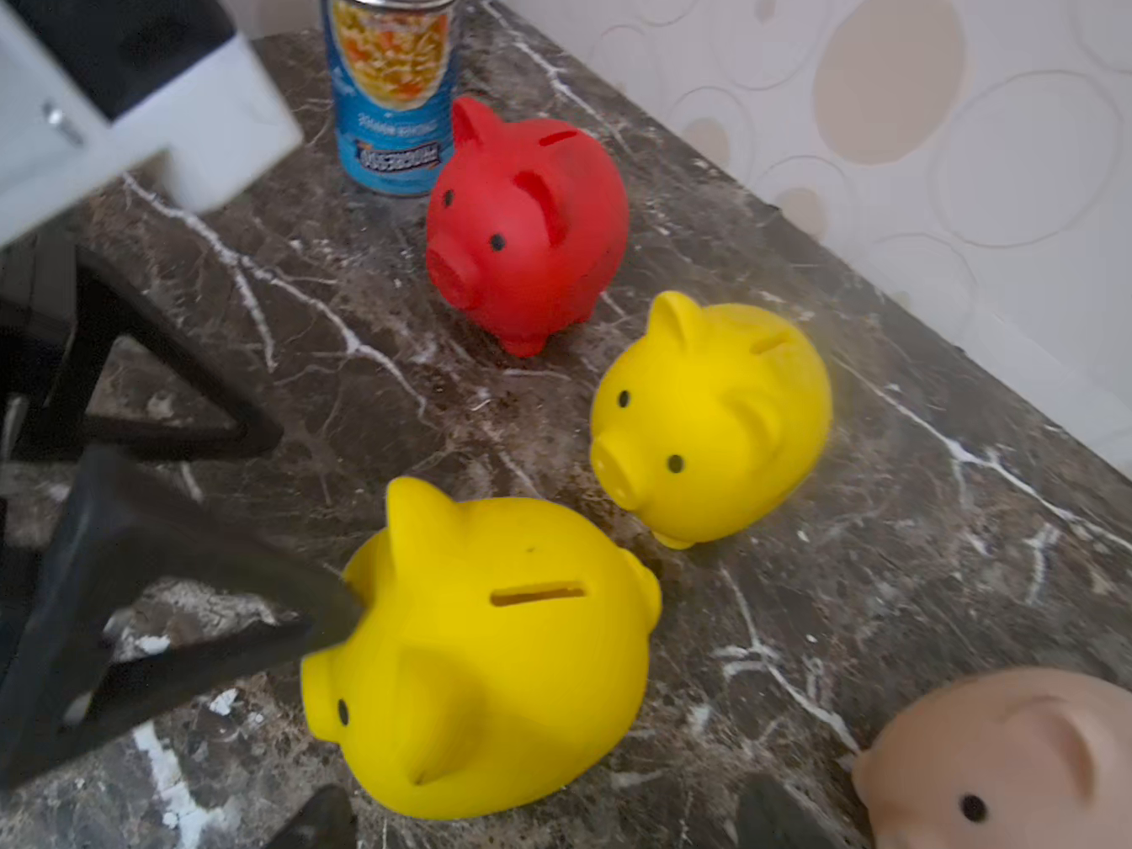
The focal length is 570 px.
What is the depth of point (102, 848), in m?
0.202
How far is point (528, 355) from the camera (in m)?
0.350
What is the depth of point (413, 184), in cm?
40.1
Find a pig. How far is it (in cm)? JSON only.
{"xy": [527, 200], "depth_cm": 27.3}
